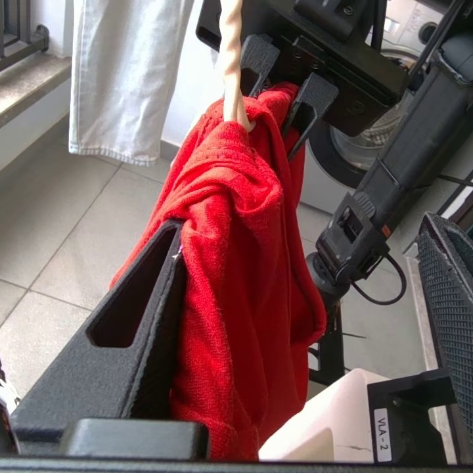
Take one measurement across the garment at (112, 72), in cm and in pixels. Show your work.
Physical size: about 19.4 cm
Edge pixels: (72, 65), (175, 84)
Size in the image = sqrt((175 - 72)^2 + (84 - 65)^2) = 105 px
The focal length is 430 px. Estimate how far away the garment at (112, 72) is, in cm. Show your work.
Depth = focal length * physical size / size in the image = 430 * 19.4 / 105 = 79.4 cm
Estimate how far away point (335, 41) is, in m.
0.21
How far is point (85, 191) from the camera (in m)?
1.40
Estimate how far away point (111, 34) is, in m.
0.80
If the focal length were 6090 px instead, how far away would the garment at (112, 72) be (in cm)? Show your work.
Depth = focal length * physical size / size in the image = 6090 * 19.4 / 105 = 1125.2 cm
